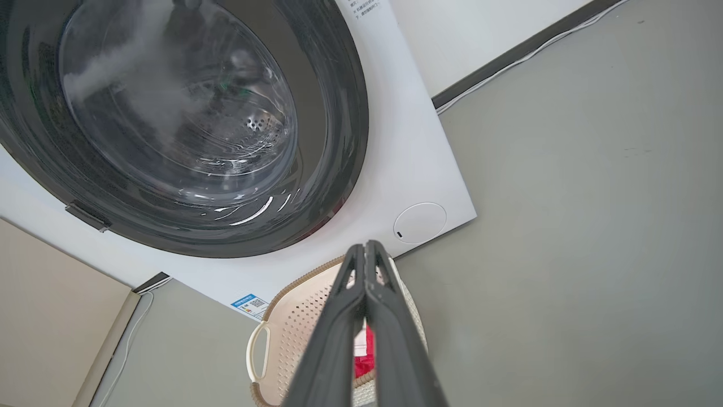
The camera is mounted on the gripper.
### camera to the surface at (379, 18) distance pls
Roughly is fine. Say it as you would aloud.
Thirty-four centimetres

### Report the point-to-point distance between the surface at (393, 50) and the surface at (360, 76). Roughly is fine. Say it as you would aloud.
Seven centimetres

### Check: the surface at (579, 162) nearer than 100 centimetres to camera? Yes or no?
Yes

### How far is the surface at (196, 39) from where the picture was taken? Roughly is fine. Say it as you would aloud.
Thirty-five centimetres

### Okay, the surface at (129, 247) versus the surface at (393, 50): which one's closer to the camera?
The surface at (393, 50)

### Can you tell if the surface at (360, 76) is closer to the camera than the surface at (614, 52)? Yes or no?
Yes

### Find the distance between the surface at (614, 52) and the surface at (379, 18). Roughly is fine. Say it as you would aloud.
Sixty-eight centimetres

